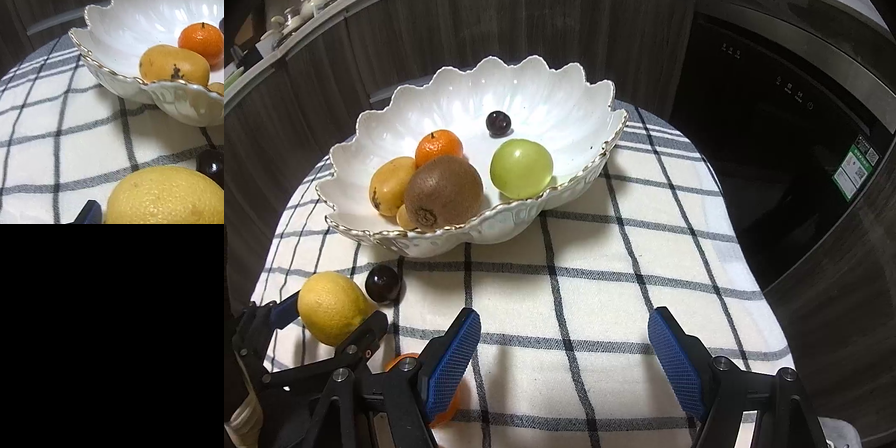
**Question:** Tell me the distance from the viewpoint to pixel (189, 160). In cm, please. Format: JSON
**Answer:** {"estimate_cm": 13.6}

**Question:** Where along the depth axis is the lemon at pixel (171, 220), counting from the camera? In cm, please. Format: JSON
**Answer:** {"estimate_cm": 6.8}

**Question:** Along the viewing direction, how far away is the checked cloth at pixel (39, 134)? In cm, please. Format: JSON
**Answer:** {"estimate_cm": 19.7}

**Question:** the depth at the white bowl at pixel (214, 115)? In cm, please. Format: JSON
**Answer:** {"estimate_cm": 10.2}

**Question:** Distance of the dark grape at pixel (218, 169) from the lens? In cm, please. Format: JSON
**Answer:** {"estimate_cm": 10.5}

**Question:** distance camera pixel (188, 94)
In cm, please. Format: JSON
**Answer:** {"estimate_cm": 9.0}

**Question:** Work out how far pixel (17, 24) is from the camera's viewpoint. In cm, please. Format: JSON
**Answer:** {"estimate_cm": 71.9}

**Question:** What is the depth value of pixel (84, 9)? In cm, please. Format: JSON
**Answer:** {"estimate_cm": 69.4}

